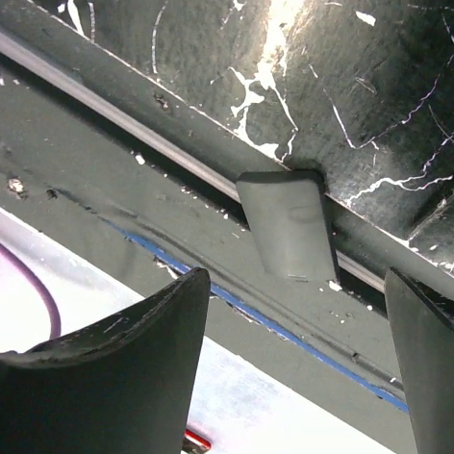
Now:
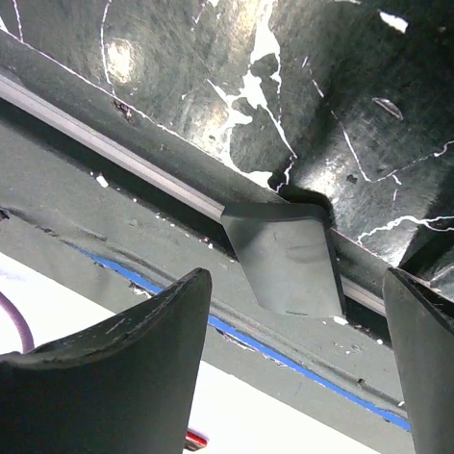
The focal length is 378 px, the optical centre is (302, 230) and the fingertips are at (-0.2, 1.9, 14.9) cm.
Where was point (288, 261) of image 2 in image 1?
[290, 222]
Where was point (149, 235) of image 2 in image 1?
[174, 209]
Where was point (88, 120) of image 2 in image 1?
[131, 112]
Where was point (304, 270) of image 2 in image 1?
[303, 232]
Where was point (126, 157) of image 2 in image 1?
[160, 143]
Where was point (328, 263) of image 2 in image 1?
[323, 224]
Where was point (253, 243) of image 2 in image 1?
[262, 206]
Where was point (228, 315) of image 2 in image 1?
[237, 289]
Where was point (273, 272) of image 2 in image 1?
[278, 235]
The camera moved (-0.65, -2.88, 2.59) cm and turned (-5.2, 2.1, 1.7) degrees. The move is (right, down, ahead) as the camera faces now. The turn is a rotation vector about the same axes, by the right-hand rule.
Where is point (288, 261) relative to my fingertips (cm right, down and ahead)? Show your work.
Same point in image 1: (290, 222)
Lens distortion: small
Corrected for the turn = (290, 222) rotated by (5.2, -2.1, -1.7) degrees = (275, 188)
Disparity in y = 188 - 261 = -73 px
Pixels from centre = 188 - 230 = -42 px
Depth = (focal length * move down - pixels from centre * move ahead) / disparity = (378 * (-2.88) - (-42) * 2.59) / (-73) = (-1088.64 - (-108.78)) / (-73) = -979.86 / (-73) = 13.4 cm
Right of the camera = (x - centre x) * depth / focal length = (288 - 302) * 13.4 / 378 = -0.5 cm
Down from the camera = (y - centre y) * depth / focal length = (261 - 230) * 13.4 / 378 = 1.1 cm
Offset = (right, down, depth) - fingertips = (-0.5, 1.1, 13.4) - (-0.2, 1.9, 14.9) = (-0.3, -0.8, -1.5) cm
Between the fingers? maybe
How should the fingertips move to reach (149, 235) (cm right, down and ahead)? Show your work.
Same point in image 1: (174, 209)
Lens distortion: small
Corrected for the turn = (174, 209) rotated by (5.2, -2.1, -1.7) degrees = (156, 178)
Disparity in y = 178 - 235 = -57 px
Pixels from centre = 178 - 230 = -52 px
Depth = (focal length * move down - pixels from centre * move ahead) / disparity = (378 * (-2.88) - (-52) * 2.59) / (-57) = (-1088.64 - (-134.68)) / (-57) = -953.96 / (-57) = 16.7 cm
Right of the camera = (x - centre x) * depth / focal length = (149 - 302) * 16.7 / 378 = -6.8 cm
Down from the camera = (y - centre y) * depth / focal length = (235 - 230) * 16.7 / 378 = 0.2 cm
Offset = (right, down, depth) - fingertips = (-6.8, 0.2, 16.7) - (-0.2, 1.9, 14.9) = (-6.6, -1.7, 1.8) cm
Between the fingers? no
